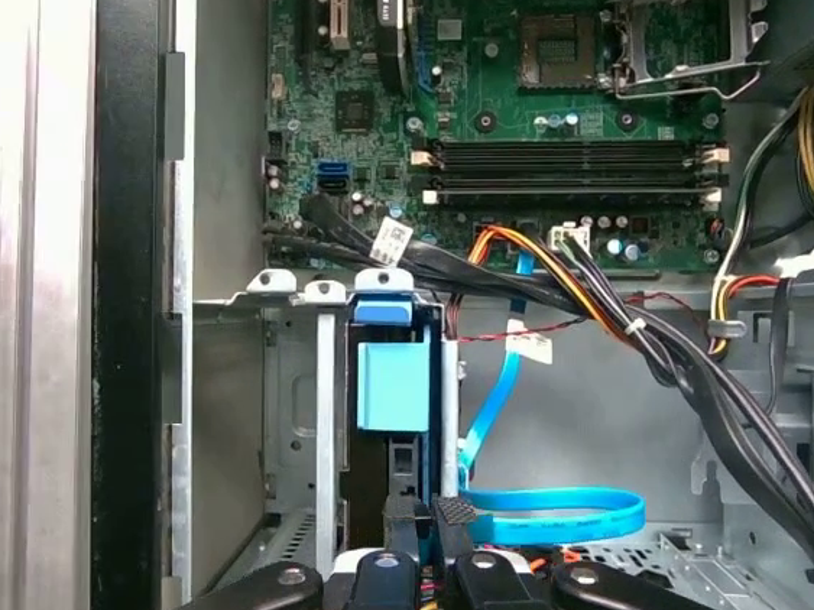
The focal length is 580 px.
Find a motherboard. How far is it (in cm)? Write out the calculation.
Location: (451, 97)
Endpoints: (270, 107), (722, 113)
Size in the image = √((722 - 270)² + (113 - 107)²) = 452 px
True size ≈ 24.5 cm
Depth = focal length × true size / size in the image = 580 × 24.5 / 452 = 31.4 cm
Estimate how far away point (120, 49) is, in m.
0.163
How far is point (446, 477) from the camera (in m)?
0.182
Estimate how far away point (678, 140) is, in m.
0.297
